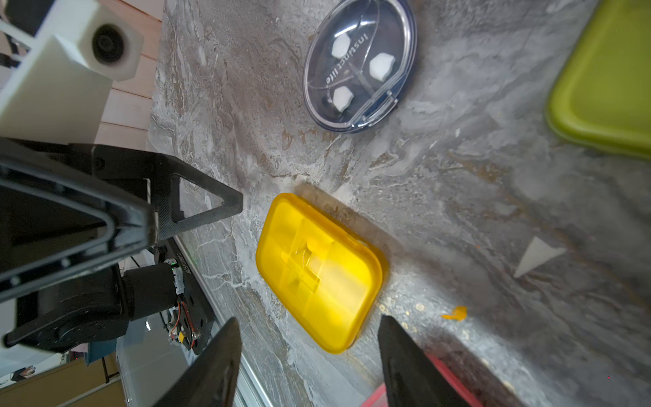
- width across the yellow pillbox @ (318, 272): 0.097 metres
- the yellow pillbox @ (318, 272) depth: 0.149 metres
